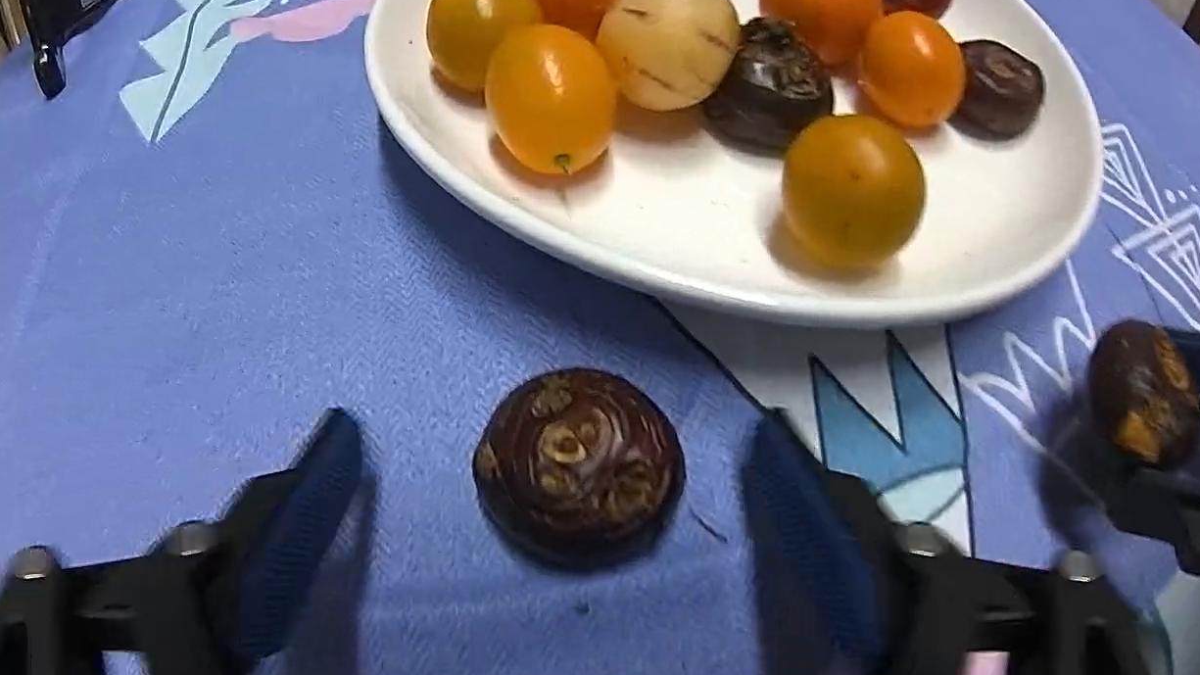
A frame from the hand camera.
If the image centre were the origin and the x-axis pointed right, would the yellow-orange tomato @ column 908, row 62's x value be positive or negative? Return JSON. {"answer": "positive"}
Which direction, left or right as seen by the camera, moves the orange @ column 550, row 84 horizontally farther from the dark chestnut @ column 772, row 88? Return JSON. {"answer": "left"}
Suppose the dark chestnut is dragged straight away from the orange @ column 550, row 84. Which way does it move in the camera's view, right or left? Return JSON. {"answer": "right"}
